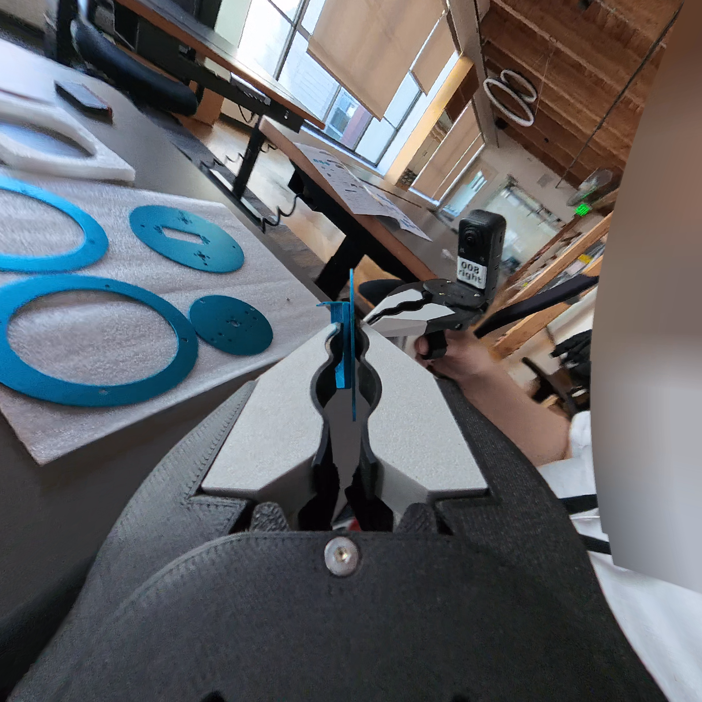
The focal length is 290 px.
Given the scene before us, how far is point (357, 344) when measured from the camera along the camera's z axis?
5.11 inches

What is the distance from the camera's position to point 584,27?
396.1cm

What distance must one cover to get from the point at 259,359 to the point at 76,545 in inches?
6.54

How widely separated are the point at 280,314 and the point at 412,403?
0.923ft

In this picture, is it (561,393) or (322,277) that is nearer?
(322,277)

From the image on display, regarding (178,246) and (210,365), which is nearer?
(210,365)

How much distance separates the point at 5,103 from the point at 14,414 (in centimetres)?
38.0

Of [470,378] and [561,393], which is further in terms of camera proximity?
[561,393]

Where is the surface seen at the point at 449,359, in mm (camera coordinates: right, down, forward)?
(118, 10, 353)

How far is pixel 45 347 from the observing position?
0.183m

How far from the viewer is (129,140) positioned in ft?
1.407

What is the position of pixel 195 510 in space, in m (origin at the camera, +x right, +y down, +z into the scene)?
(-0.032, 0.033, 0.061)

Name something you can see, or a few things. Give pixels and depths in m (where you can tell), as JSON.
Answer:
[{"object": "blue round plate", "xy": [351, 296], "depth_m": 0.141}, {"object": "small blue bracket", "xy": [339, 319]}]

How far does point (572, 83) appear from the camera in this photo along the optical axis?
4848 millimetres

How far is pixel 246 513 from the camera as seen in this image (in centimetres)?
6.1

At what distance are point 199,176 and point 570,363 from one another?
3.898m

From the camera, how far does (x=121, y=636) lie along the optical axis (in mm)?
42

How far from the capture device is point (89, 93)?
16.94 inches
